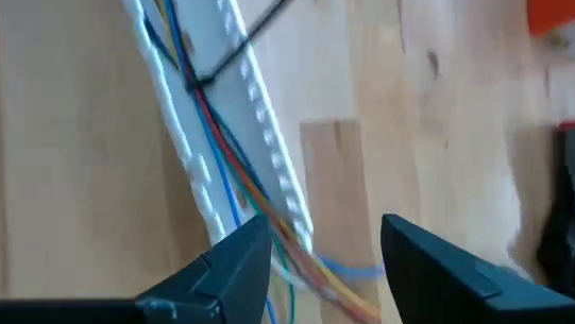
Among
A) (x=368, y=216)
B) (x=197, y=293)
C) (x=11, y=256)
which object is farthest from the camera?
(x=368, y=216)

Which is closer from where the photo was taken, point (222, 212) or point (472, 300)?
point (472, 300)

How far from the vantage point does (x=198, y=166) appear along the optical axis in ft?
0.685

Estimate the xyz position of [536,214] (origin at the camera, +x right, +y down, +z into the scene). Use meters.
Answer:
(0.207, 0.043, 0.277)

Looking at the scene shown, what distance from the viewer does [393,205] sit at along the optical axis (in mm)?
243

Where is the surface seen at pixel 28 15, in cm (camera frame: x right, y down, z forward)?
(-14.0, -7.9, 19.0)

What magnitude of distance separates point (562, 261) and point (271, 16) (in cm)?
29.5

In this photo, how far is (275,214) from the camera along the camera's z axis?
220 millimetres

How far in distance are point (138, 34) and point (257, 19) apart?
0.238 feet

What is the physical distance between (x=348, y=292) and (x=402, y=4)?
0.692 ft

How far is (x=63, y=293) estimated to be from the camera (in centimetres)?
18.7

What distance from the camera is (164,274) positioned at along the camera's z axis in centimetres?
20.1

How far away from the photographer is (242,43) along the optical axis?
220mm

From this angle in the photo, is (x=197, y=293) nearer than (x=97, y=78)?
Yes

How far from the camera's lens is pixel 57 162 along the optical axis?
0.190 meters

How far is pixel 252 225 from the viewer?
0.093 metres

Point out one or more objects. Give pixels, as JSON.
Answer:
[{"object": "cables", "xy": [235, 165]}]

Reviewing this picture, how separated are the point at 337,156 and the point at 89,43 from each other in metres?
0.163
